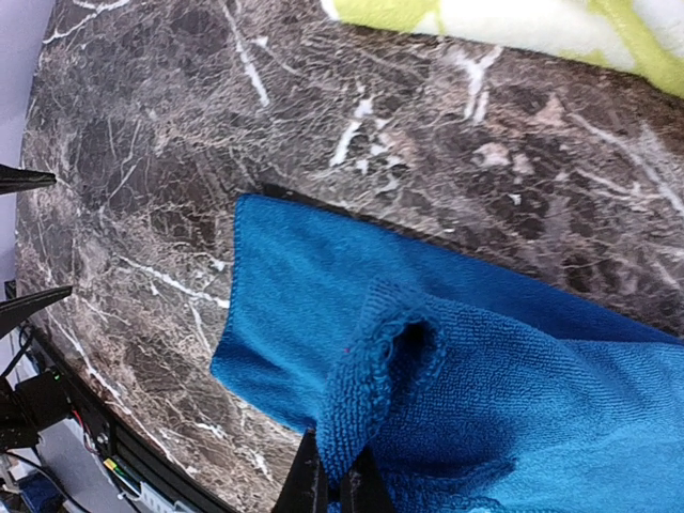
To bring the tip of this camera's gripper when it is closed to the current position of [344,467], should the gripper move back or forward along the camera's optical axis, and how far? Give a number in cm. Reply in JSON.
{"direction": "back", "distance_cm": 2.0}

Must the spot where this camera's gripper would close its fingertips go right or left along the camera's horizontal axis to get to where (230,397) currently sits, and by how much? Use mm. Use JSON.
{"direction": "left", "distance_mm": 72}

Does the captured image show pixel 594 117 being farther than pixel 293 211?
No

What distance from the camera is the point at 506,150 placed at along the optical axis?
0.15 meters

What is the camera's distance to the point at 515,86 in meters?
0.14

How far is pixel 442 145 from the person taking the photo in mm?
162

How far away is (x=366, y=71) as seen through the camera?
0.17 metres

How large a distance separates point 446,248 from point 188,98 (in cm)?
18.4

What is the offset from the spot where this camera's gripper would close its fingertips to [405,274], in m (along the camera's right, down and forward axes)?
(0.035, -0.044, 0.081)

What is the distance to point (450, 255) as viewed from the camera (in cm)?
16.8

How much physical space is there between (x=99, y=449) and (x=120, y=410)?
0.324 feet

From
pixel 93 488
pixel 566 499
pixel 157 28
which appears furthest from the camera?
pixel 93 488

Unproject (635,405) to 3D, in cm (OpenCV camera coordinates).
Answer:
(14.4, 7.1, 12.3)

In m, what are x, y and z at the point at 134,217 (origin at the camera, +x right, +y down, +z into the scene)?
(-0.150, -0.030, 0.249)

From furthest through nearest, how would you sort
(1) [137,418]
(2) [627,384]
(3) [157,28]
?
(1) [137,418] → (3) [157,28] → (2) [627,384]

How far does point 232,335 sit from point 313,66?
0.541 feet

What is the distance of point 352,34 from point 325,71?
25 millimetres

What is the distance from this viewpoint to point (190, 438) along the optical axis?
26.9cm

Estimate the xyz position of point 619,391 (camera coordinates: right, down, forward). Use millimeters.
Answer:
(133, 62, 125)

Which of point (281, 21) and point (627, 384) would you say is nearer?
point (627, 384)

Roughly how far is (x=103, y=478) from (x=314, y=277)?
455 millimetres

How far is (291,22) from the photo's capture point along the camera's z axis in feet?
0.58

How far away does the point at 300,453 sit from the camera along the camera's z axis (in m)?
0.08

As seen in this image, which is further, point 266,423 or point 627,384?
point 266,423

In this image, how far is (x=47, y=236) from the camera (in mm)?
317

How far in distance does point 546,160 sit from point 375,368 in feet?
0.41

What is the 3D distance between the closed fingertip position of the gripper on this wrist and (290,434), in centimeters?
15.0
